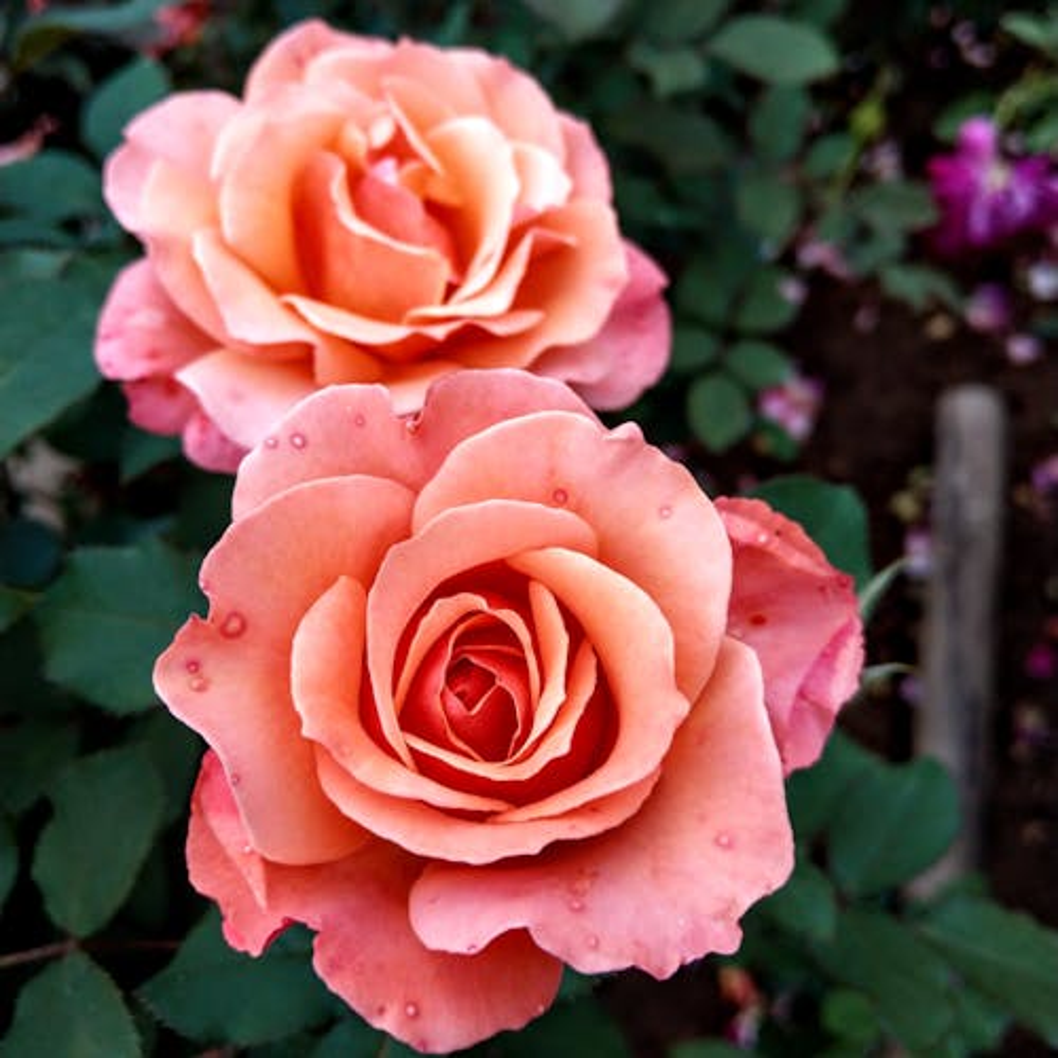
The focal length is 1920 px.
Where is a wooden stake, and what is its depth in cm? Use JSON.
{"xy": [965, 610], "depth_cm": 80.3}
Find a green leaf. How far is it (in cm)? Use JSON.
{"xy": [238, 989], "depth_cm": 35.5}
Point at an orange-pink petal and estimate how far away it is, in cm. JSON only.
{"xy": [644, 858], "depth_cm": 28.6}
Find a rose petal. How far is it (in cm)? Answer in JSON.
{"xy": [257, 652], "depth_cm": 28.4}
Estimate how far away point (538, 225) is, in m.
0.37
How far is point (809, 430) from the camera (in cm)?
92.2
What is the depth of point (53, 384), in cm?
37.9
